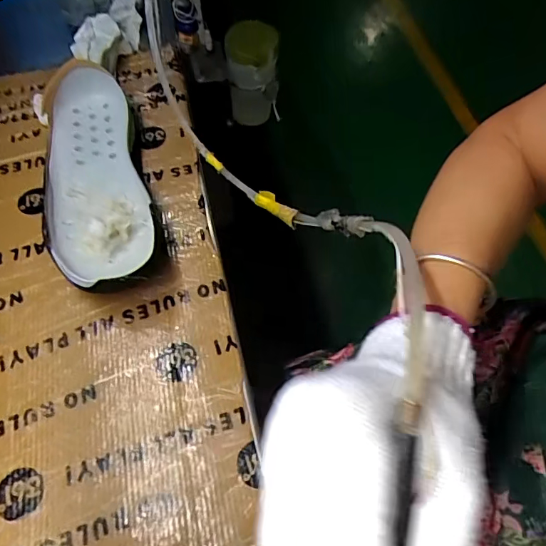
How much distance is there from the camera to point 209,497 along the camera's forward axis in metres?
0.33

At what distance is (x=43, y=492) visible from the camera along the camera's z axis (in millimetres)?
331

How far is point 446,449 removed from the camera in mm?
173

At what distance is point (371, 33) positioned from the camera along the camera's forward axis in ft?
6.69

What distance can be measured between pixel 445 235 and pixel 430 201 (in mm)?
50

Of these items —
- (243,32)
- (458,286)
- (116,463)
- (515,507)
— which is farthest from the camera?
(243,32)

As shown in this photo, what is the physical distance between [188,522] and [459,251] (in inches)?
10.02

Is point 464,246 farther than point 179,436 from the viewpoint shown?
No

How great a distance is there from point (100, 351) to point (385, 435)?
286 millimetres

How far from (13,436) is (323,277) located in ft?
3.03

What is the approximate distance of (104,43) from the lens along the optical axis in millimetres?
527

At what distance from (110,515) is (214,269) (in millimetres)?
207

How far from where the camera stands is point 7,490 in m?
0.33

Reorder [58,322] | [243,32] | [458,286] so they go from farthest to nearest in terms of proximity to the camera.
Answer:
[243,32] → [58,322] → [458,286]

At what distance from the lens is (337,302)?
1.26 metres

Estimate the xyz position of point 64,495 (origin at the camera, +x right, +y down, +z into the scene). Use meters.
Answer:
(-0.149, 0.159, 0.330)

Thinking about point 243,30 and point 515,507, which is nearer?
point 515,507

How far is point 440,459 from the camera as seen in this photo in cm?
17.0

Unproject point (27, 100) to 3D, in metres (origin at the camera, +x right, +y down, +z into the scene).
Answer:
(-0.281, -0.197, 0.528)

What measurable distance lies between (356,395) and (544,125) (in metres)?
0.24

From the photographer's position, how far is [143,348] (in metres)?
0.38

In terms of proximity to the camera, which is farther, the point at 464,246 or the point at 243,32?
the point at 243,32

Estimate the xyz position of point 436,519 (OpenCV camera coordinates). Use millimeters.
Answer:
(58, 87, 163)
